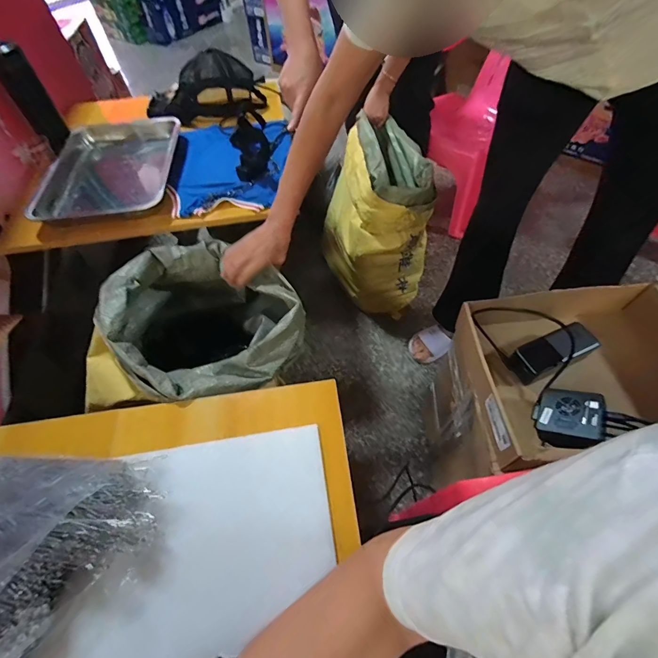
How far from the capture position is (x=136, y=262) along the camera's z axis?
0.660m

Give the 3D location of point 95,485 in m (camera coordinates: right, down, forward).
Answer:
(-0.294, 0.197, 0.447)

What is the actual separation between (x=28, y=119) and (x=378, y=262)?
38.82 inches

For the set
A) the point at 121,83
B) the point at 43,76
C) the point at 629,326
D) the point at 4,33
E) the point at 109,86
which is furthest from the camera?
the point at 121,83

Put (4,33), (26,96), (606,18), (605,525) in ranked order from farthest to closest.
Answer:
(4,33), (26,96), (606,18), (605,525)

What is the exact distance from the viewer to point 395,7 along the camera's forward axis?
491 mm

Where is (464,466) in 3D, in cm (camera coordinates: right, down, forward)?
(27.9, 28.2, 72.9)

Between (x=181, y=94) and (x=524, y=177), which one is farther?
(x=181, y=94)

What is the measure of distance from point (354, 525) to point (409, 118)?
1306 millimetres

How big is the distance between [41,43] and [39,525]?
55.63 inches

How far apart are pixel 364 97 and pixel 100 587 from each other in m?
1.297

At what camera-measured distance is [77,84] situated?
1.219m

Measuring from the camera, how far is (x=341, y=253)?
1.225 m

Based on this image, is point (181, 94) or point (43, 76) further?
point (43, 76)

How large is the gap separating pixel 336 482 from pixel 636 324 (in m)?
0.667

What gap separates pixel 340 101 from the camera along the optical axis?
0.591 metres

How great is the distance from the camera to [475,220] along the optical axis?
2.837ft

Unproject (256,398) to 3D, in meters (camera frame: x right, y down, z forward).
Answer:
(-0.108, 0.104, 0.530)

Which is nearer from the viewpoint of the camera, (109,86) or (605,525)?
(605,525)

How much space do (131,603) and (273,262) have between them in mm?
576

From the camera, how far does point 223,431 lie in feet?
1.669

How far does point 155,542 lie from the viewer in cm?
41.5

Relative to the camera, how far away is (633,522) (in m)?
0.137
